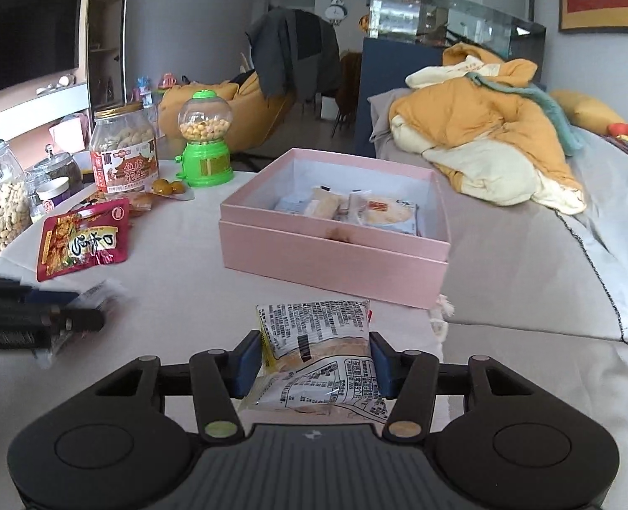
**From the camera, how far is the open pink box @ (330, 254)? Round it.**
25 cm.

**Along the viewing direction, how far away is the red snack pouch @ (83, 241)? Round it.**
28 cm.

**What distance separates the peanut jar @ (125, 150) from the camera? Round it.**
39 cm.

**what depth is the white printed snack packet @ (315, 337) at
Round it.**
13 cm.

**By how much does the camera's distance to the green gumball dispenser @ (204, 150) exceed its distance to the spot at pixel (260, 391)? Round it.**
32 cm.

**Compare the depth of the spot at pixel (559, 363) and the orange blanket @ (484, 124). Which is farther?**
The orange blanket @ (484, 124).

